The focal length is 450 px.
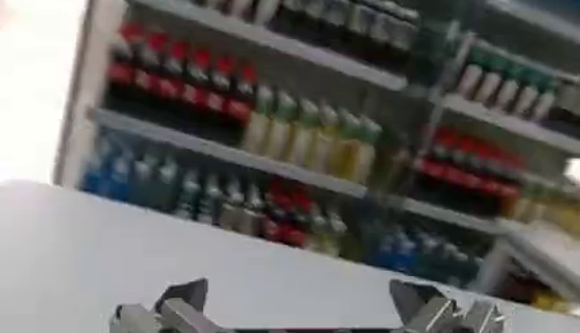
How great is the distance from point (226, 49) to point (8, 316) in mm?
1361

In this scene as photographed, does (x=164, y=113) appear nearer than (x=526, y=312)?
No

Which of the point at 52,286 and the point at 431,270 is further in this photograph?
the point at 431,270

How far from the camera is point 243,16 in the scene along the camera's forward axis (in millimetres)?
1311

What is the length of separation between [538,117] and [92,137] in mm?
1472

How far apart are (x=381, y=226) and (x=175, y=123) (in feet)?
2.288

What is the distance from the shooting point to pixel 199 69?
131.1 cm

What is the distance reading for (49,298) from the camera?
1.264ft

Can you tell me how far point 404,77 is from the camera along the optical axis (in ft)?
4.695

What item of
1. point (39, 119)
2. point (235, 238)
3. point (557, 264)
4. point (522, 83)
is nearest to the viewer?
point (235, 238)

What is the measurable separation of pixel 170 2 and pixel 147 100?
286 millimetres

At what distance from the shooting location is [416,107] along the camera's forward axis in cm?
133.1

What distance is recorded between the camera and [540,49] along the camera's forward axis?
1714mm

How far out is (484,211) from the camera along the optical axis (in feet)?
5.257

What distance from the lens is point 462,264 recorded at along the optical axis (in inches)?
63.47

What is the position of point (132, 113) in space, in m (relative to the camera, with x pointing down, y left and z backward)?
(-0.156, 0.464, -1.300)

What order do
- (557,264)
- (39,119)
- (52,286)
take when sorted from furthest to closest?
(39,119) > (557,264) > (52,286)

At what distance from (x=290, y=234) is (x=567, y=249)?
2.689ft

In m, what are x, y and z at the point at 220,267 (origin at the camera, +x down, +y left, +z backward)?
(0.123, 0.085, -0.540)

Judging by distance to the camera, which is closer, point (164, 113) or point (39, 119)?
point (164, 113)

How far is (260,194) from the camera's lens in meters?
1.522

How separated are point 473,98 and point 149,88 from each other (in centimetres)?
104.3

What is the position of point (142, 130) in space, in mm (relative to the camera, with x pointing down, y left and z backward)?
(-104, 430, -1294)
